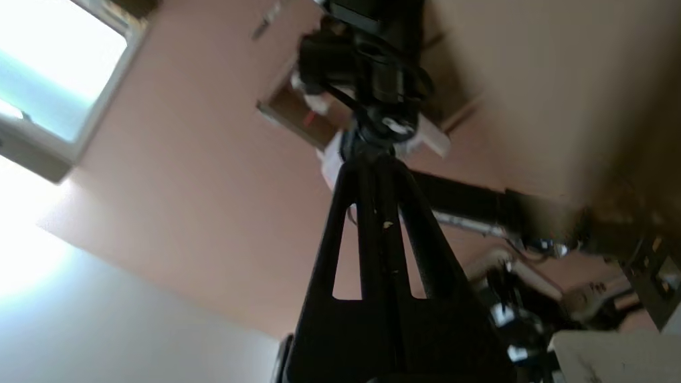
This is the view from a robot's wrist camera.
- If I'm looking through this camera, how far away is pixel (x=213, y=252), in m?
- 1.843 meters.
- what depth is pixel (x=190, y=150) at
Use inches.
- 61.6 inches.
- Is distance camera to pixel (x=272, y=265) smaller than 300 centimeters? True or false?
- True.
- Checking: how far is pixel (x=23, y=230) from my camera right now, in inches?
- 69.3 inches.
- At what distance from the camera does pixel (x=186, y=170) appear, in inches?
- 63.5 inches.
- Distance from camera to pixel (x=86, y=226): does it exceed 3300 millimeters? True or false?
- False.
